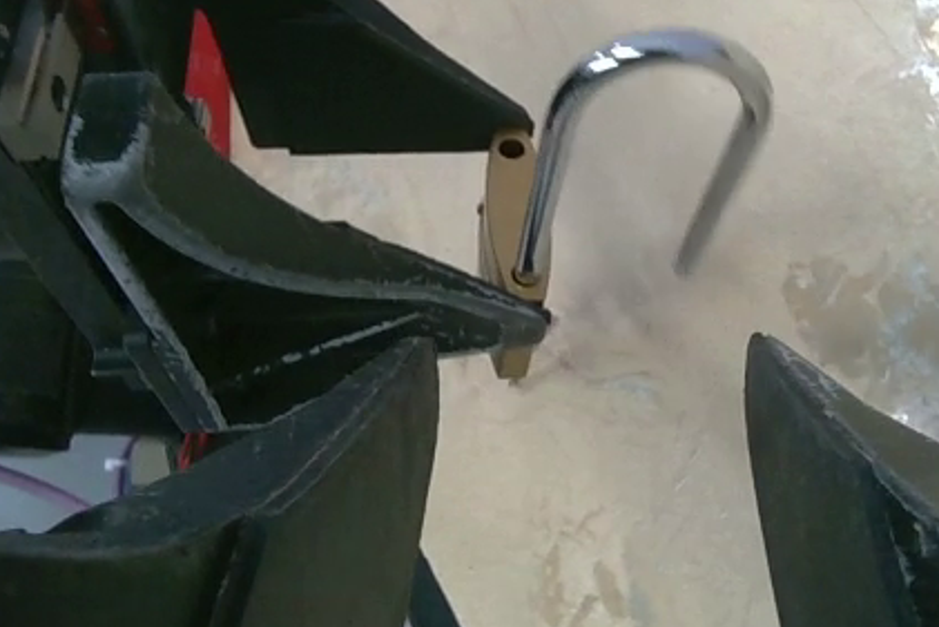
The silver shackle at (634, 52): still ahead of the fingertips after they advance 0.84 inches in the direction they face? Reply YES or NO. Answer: YES.
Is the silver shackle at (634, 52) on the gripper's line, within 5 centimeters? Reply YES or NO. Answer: YES.
